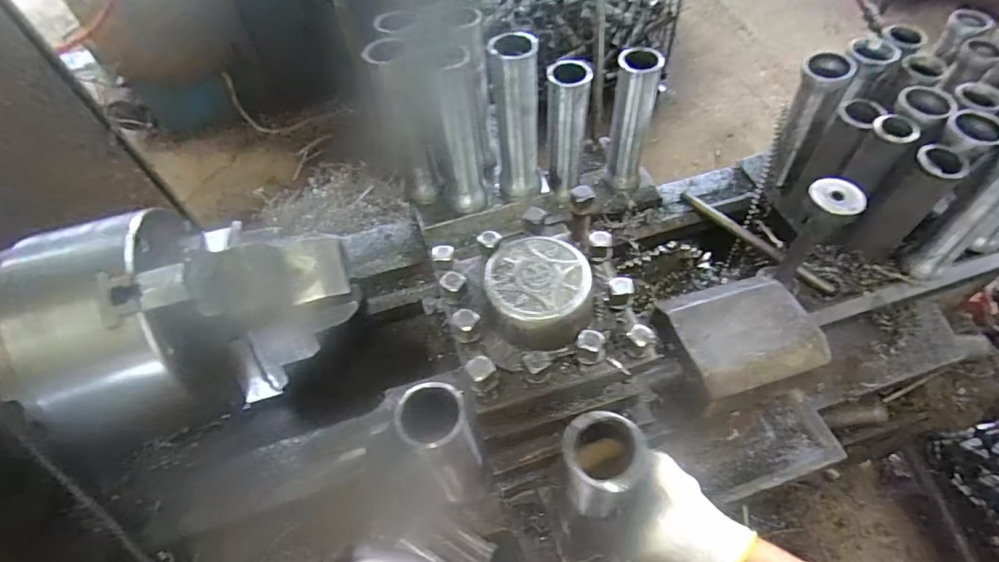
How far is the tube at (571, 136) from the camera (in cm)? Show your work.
Edges: (565, 59), (565, 197)
Real size ≈ 18.1 cm
Apparent size = 197 - 59 = 138 px
Focal length ≈ 480 px
Distance = focal length * real size / apparent size = 480 * 18.1 / 138 = 63.0 cm
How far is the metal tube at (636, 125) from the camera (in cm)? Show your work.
Edges: (642, 46), (627, 189)
Real size ≈ 19.7 cm
Apparent size = sqrt((642 - 627)^2 + (189 - 46)^2) = 144 px
Distance = focal length * real size / apparent size = 480 * 19.7 / 144 = 65.7 cm
